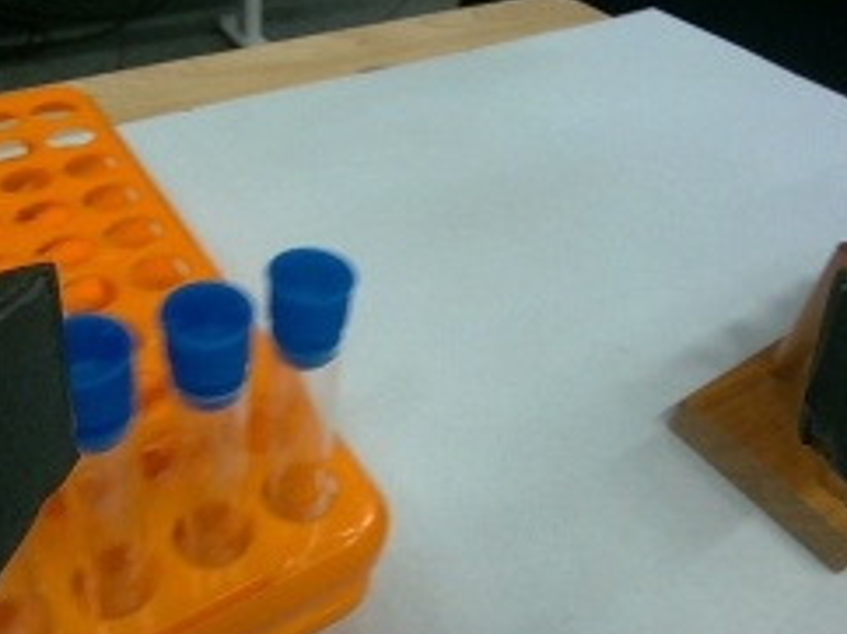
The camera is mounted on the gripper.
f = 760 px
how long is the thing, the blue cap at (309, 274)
2.2 centimeters
